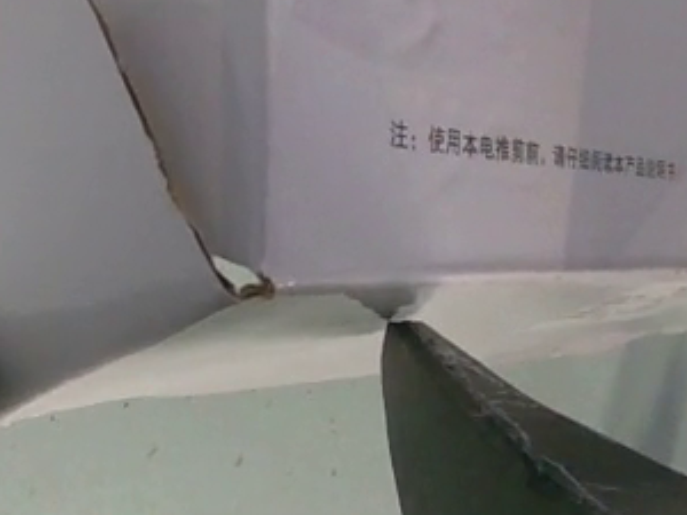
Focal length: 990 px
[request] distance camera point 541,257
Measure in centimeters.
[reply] 15.6cm.
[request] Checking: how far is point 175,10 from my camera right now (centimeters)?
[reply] 12.1cm.
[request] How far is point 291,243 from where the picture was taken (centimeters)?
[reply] 11.7cm.
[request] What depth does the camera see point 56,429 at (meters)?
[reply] 0.243m.
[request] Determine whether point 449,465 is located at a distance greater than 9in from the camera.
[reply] No.
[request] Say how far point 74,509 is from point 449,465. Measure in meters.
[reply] 0.168m.
